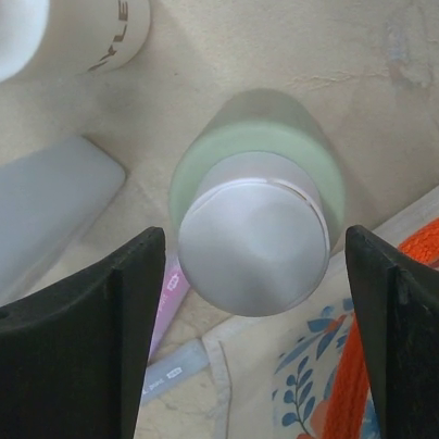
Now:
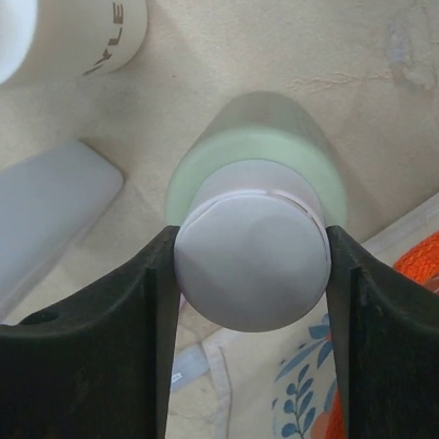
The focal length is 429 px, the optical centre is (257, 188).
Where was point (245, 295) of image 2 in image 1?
[249, 279]
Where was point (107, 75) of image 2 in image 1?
[109, 72]
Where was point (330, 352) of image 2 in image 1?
[331, 344]
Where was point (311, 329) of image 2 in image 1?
[309, 323]
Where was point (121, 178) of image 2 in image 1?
[123, 174]
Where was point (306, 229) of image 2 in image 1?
[306, 216]
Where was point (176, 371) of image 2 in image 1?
[175, 366]
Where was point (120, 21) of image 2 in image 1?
[124, 18]
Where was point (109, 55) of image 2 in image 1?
[114, 52]
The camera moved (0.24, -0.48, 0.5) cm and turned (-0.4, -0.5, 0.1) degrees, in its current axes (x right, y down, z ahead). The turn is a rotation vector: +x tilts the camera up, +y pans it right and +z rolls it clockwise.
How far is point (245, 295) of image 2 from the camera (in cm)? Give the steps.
Same point in image 1: (249, 279)
Lens distortion: small
With the camera's turn undone = (249, 279) rotated by (0.4, 0.5, -0.1) degrees = (253, 276)
Shift in y = 276 - 295 = -19 px
Pixels from centre = 276 - 188 = 88 px
Depth = (focal length * move down - pixels from centre * move ahead) / shift = (429 * (-0.48) - 88 * 0.5) / (-19) = (-205.92 - 44) / (-19) = -249.92 / (-19) = 13.2 cm
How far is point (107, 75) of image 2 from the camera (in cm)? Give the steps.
Same point in image 1: (109, 72)
Lens distortion: small
With the camera's turn undone = (109, 72) rotated by (0.4, 0.5, -0.1) degrees = (113, 69)
Shift in x = 113 - 107 = 6 px, too small to triangulate
Depth ~ 26.3 cm
